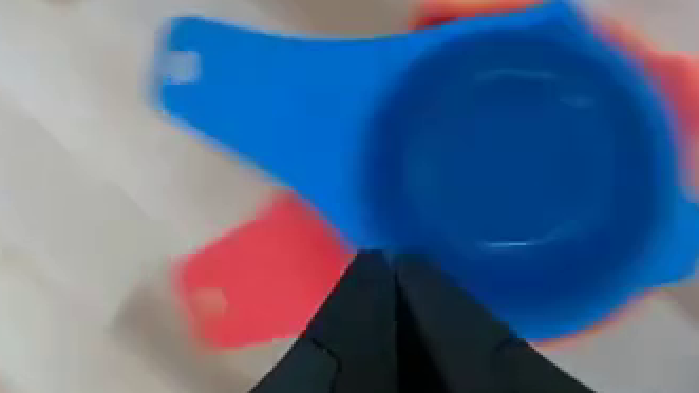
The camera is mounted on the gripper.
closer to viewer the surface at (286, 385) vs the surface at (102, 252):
The surface at (286, 385)
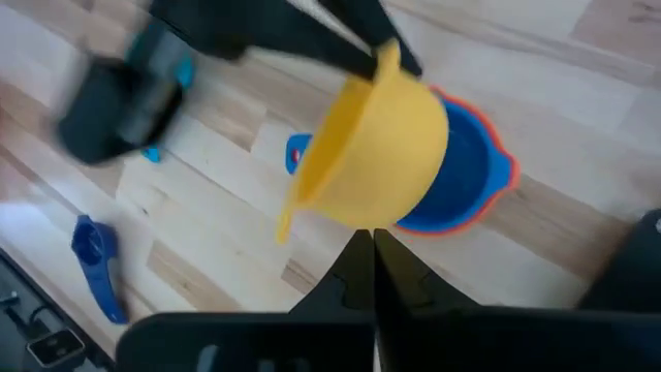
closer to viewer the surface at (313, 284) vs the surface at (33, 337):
The surface at (313, 284)
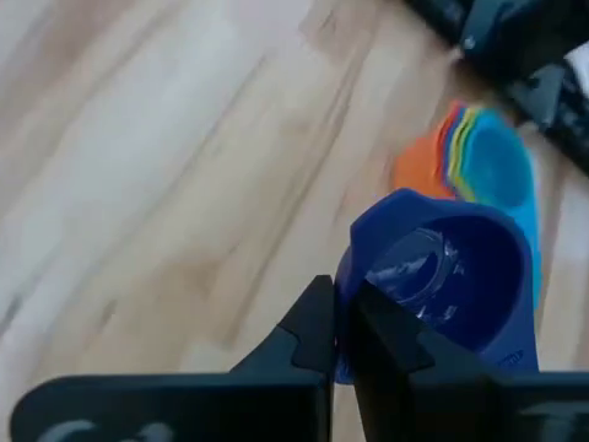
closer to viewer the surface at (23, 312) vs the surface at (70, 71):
The surface at (23, 312)
